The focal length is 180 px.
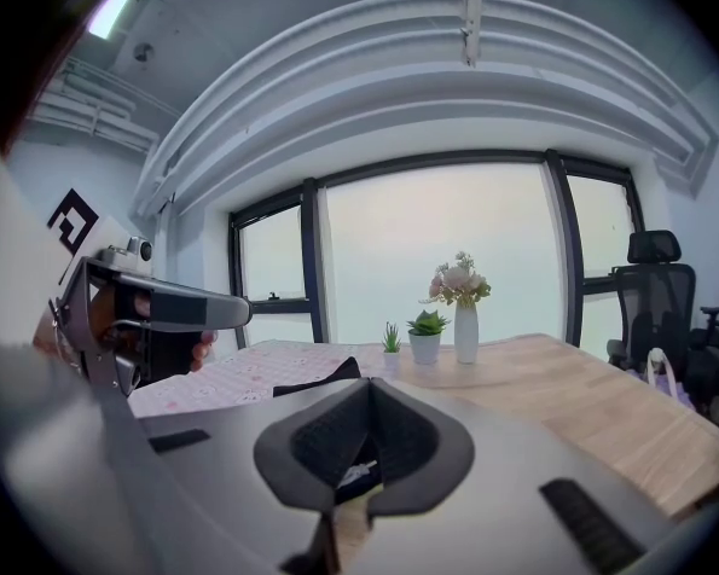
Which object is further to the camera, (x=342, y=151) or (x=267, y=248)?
(x=267, y=248)

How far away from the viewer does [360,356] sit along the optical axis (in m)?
0.655

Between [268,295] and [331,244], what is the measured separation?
28.54 inches

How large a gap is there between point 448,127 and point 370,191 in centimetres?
62.7

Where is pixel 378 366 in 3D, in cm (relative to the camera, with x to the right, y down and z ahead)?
(6.0, 25.5, 55.8)

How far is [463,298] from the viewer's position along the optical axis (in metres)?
0.488

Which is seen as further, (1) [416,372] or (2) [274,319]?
(2) [274,319]

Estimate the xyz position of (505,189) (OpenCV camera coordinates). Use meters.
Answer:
(0.921, -0.637, 0.881)

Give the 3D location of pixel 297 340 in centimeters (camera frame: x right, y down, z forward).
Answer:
(-48.6, 41.0, 137.5)

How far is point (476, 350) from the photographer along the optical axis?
0.475 m

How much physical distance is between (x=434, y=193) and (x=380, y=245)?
0.489 metres

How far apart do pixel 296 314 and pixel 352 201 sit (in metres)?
0.929

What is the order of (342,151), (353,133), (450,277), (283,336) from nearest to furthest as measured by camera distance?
(450,277) < (353,133) < (342,151) < (283,336)

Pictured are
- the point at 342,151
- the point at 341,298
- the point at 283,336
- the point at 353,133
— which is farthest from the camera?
the point at 283,336

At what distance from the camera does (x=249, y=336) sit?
5.226 ft

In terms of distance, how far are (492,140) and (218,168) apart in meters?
2.018

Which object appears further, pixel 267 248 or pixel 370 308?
pixel 267 248

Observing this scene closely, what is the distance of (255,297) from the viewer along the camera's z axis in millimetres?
1569

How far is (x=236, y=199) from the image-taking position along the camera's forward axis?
1341 millimetres

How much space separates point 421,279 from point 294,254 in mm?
953

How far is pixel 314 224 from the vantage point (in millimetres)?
1221

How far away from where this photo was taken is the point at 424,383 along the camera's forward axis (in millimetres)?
422

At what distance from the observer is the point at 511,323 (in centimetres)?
90.9
